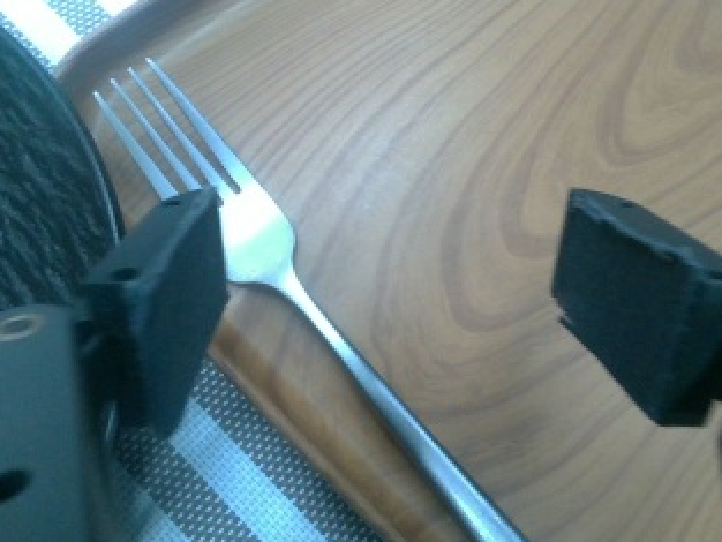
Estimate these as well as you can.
Compare the depth of point (38, 217) and point (474, 118); which is closer to the camera?
=> Point (38, 217).
Quick one: depth of point (51, 241), in mm?
=> About 114 mm.
What is the distance between the camera and point (174, 33), in mm?
=> About 144 mm.
Quick one: depth of point (418, 215), in mm?
=> About 142 mm.
